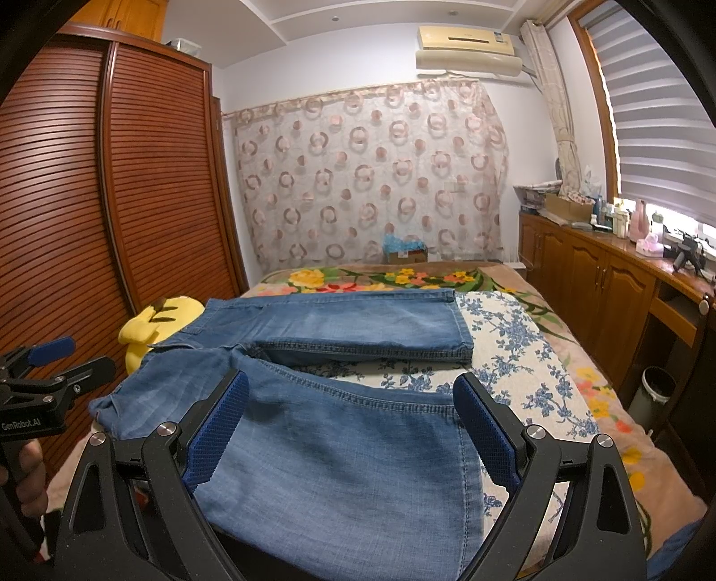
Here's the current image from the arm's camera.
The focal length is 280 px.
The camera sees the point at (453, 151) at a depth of 186.1 cm.
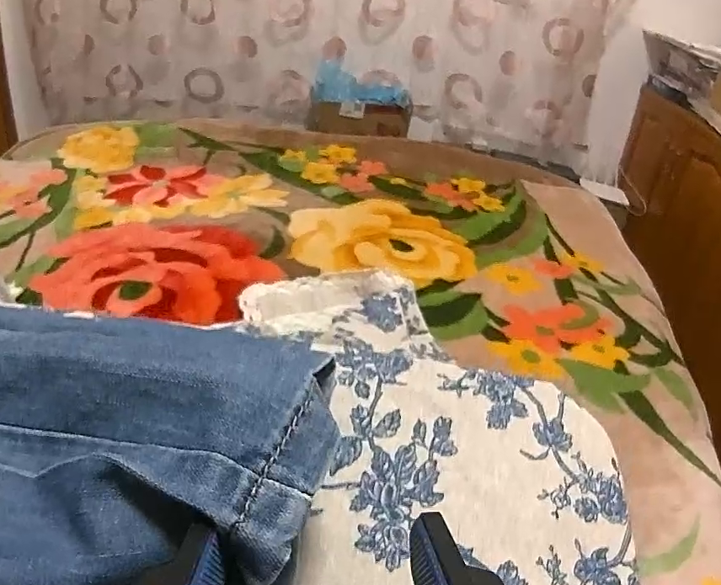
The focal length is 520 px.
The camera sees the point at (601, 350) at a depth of 69.3 cm.
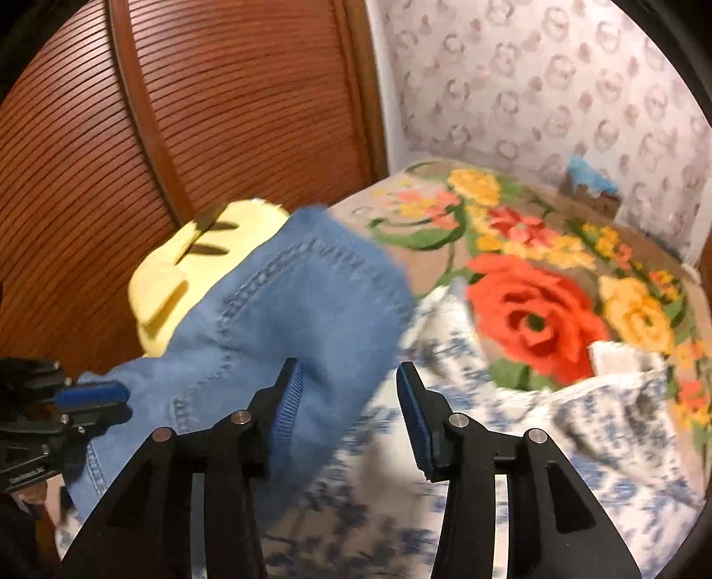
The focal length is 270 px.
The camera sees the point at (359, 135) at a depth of 89.9 cm.
